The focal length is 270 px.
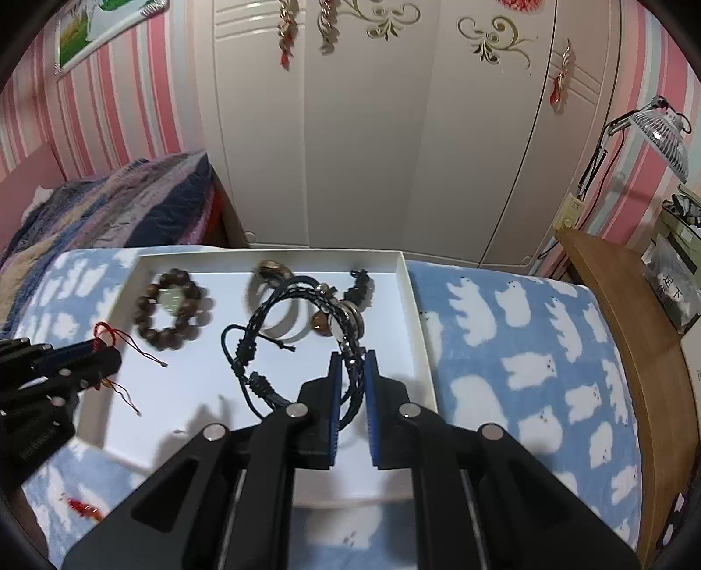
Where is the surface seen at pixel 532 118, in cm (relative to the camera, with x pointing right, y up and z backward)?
(63.3, 59.5, -64.4)

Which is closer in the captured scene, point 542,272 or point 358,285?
point 358,285

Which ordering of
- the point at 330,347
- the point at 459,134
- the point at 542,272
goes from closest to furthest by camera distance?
the point at 330,347 < the point at 459,134 < the point at 542,272

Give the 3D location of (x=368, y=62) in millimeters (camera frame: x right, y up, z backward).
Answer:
(53, 682, -604)

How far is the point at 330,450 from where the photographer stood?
0.209 ft

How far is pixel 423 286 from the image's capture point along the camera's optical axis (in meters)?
0.302

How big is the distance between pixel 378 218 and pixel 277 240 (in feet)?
1.481

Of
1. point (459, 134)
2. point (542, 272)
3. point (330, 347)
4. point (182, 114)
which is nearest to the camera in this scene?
point (330, 347)

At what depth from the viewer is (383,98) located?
0.699 meters

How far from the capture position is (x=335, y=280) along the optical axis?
298 mm

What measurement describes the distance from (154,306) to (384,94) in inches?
32.89

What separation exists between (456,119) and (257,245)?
3.203 feet

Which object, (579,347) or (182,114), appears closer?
(579,347)

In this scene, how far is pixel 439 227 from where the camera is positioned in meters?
1.067

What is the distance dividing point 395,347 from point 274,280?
0.138 metres

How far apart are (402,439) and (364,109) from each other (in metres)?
0.907

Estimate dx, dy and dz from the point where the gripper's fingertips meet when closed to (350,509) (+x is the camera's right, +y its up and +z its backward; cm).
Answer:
(-0.2, -13.4, -2.8)

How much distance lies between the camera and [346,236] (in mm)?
1131

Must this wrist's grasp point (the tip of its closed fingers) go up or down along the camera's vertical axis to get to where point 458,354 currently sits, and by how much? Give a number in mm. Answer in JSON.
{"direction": "down", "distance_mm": 29}

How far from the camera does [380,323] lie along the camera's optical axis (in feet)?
0.876

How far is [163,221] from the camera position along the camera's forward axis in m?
0.694

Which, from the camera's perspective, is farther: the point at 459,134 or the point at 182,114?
the point at 182,114

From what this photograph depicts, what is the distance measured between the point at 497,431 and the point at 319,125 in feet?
3.069

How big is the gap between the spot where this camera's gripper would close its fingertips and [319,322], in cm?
12.8

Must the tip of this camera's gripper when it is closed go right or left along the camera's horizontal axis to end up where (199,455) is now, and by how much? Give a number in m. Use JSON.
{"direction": "left", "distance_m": 0.040}

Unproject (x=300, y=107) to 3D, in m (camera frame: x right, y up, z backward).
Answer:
(-0.165, 0.588, -0.726)

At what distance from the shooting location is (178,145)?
131.0 cm
